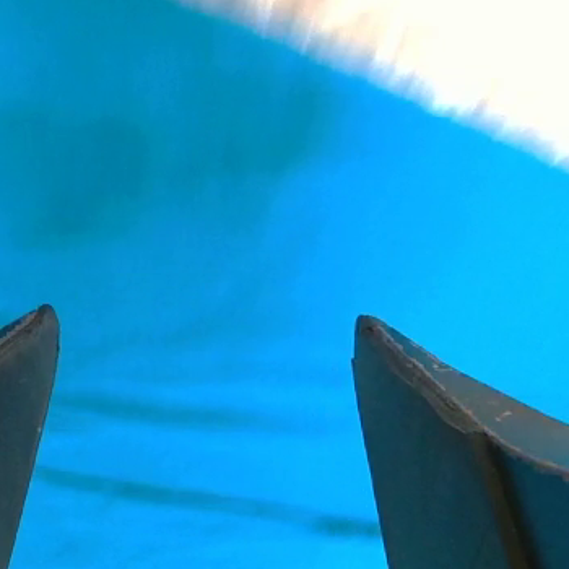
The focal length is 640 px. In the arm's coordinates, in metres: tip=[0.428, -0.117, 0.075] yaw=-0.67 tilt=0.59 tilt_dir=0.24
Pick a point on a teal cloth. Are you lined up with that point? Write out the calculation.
Teal cloth: pixel (121, 158)
Going straight down, the gripper lands at: (134, 227)
Offset right in the picture ≈ -0.002 m
Offset up in the picture ≈ 0.024 m
Picture right, in the arm's axes = (cos(yaw), sin(yaw)) = (cos(-0.67), sin(-0.67)) = (0.784, -0.621)
Picture up, in the arm's axes = (-sin(yaw), cos(yaw)) = (0.621, 0.784)
Move = offset right × picture right + offset up × picture up = -0.002 × (0.784, -0.621) + 0.024 × (0.621, 0.784) = (0.013, 0.020) m
Goal = tip + move = (0.428, -0.117) + (0.013, 0.020) = (0.441, -0.097) m
Distance to move = √(0.013² + 0.020²) = 0.024 m
Lined up (within 0.02 m)? 0.024 ≥ 0.02, so no
